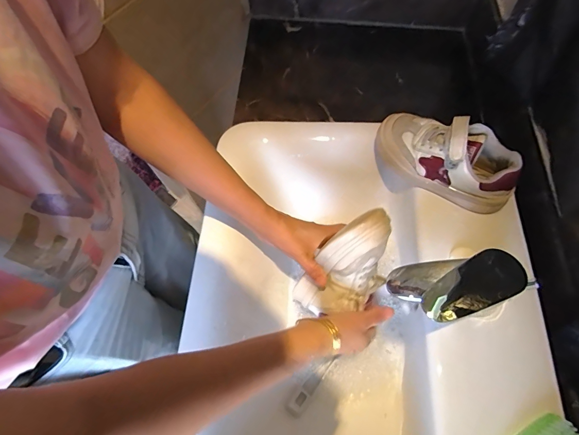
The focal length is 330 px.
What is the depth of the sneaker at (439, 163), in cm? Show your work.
Edge pixels: (374, 140), (519, 176)
True size parallel to the image plane ≈ 20.2 cm
Size in pixels = √((519 − 374)² + (176 − 140)²) = 149 px
Depth = focal length × true size / size in pixels = 330 × 20.2 / 149 = 44.7 cm
